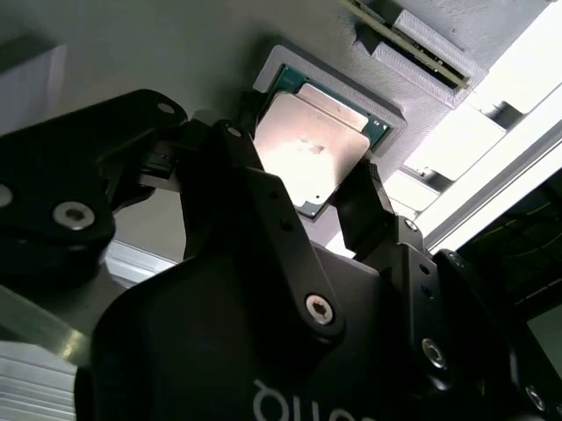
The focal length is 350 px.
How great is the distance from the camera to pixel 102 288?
66mm

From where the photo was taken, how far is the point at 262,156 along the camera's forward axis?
0.146 meters

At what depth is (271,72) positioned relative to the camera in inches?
4.73

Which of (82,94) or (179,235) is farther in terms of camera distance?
(179,235)

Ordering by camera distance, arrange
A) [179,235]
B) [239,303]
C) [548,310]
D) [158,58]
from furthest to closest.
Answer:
[548,310], [179,235], [158,58], [239,303]

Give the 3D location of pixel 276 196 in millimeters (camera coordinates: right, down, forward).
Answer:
(-1, -3, 92)

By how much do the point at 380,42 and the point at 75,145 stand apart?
0.087 meters

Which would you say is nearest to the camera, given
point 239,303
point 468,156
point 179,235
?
point 239,303

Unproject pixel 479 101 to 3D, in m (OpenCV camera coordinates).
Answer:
(0.084, -0.045, 0.144)

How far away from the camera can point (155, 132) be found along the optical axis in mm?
97

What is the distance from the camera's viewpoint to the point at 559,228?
122.9 centimetres

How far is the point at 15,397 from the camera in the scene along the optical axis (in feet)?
1.148

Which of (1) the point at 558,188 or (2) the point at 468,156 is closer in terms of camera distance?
(2) the point at 468,156

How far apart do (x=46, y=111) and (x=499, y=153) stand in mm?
199

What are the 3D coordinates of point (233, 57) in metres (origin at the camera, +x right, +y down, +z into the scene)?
(-0.017, -0.057, 0.129)

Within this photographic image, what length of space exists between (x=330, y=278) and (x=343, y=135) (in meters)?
0.071

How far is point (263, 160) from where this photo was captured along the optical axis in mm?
147

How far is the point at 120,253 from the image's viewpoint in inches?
8.26

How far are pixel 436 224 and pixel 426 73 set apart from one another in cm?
10.3

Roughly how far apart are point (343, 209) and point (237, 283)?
0.088 m

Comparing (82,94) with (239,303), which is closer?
(239,303)

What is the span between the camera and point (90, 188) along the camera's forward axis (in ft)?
0.228
